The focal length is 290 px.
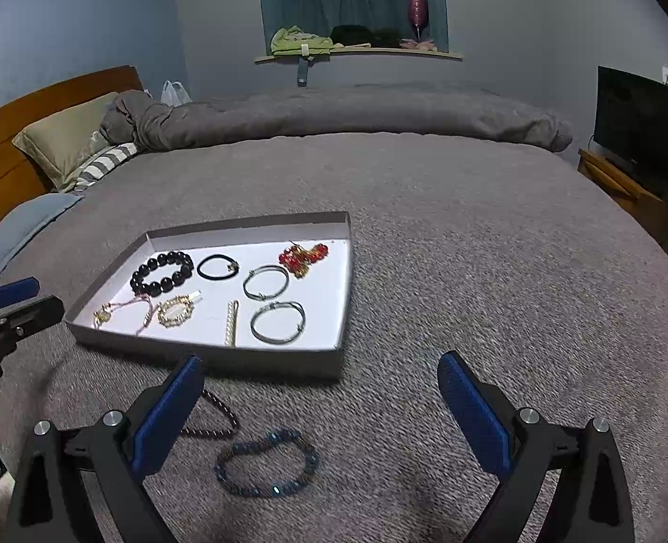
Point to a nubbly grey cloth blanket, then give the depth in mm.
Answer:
(464,250), 301 mm

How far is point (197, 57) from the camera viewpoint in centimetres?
175.0

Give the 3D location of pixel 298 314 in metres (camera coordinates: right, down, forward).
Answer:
(-0.030, 0.036, 0.244)

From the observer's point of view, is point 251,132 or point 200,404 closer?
point 200,404

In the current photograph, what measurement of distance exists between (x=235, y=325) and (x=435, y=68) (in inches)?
92.22

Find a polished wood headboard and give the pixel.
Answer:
(11, 151)

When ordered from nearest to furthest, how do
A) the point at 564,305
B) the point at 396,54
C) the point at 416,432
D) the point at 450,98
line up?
the point at 416,432 < the point at 564,305 < the point at 450,98 < the point at 396,54

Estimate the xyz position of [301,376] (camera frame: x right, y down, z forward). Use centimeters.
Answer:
(-2.1, 7.1, 18.7)

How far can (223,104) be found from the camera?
3.109 feet

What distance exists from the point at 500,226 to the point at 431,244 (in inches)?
4.59

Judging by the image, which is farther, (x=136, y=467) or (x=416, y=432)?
(x=416, y=432)

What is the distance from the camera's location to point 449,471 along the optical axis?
13.9cm

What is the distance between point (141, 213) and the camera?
0.484m

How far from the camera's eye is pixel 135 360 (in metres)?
0.204

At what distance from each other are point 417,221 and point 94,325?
41.0 cm

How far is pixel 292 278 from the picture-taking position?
28.6cm

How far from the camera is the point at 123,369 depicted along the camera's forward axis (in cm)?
19.7

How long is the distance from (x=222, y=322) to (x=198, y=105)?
1114 millimetres

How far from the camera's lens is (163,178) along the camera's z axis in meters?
0.645
